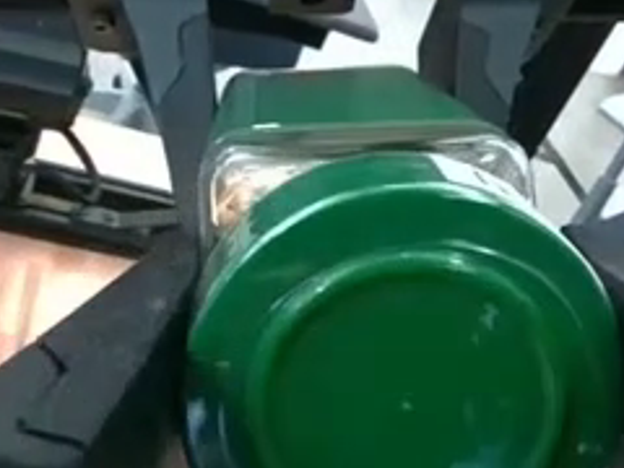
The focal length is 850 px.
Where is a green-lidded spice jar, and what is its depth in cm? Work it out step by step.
Pixel: (404, 362)
Opposite edges: (193, 322), (612, 322)
Apparent size = 612 - 193 = 419 px
Physical size ≈ 4.2 cm
Distance from the camera = focal length * physical size / apparent size = 850 * 4.2 / 419 = 8.5 cm
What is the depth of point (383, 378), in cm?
8.5
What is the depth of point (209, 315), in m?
0.084
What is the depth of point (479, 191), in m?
0.085
